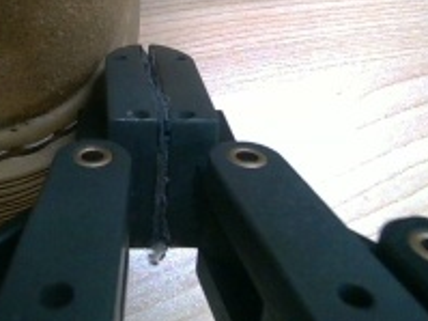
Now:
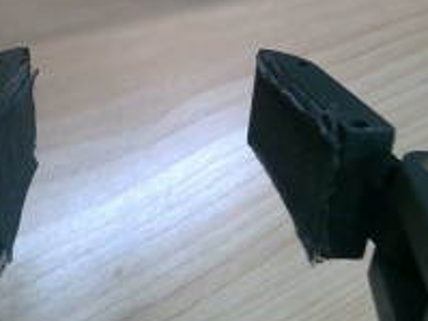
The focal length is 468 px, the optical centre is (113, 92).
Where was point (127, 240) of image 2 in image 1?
hidden
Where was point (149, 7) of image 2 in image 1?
out of view
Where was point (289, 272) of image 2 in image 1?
out of view
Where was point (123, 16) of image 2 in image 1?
out of view
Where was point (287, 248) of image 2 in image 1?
out of view
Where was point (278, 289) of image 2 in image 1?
out of view
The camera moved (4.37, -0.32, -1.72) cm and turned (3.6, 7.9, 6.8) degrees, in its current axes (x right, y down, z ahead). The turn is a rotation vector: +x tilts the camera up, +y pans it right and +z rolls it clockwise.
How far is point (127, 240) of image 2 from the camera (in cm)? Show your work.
In image 1: hidden, so can't triangulate
Depth by eye ~ 16.4 cm
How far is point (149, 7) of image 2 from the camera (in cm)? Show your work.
In image 1: out of view, so can't triangulate
Depth by eye ~ 23.4 cm
